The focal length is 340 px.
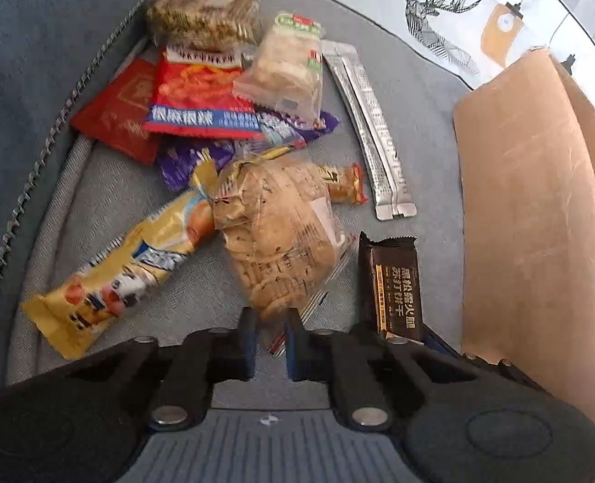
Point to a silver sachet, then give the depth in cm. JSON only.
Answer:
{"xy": [374, 133], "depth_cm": 25.0}

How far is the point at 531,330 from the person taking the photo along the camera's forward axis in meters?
0.187

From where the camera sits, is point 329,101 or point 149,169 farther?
point 329,101

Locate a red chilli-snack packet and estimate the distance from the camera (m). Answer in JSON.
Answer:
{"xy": [199, 97], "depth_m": 0.177}

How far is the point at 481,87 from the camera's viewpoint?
0.285 m

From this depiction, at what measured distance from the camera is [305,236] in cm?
16.2

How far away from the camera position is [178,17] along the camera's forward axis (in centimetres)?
17.7

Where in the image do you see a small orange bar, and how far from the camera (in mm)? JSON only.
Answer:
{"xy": [346, 184], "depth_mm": 217}

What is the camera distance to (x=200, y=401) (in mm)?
63

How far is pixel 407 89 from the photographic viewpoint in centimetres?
29.5

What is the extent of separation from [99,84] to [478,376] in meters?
0.226

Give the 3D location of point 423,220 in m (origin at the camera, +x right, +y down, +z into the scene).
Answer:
(0.099, -0.016, 0.255)

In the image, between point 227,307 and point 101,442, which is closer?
point 101,442

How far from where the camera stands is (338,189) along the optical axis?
0.215 metres

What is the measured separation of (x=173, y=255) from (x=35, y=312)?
7.3 cm

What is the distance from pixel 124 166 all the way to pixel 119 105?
37 mm

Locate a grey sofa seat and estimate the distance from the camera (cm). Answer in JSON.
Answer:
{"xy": [411, 78], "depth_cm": 30.4}

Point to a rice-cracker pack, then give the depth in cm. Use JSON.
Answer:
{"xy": [285, 65], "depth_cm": 18.0}

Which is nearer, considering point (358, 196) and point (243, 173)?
point (243, 173)

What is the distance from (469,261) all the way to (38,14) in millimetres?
318

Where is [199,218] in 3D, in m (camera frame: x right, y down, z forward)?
(-0.047, -0.011, 0.160)

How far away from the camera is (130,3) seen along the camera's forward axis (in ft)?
0.500

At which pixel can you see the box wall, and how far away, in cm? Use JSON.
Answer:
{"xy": [530, 202], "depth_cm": 21.4}
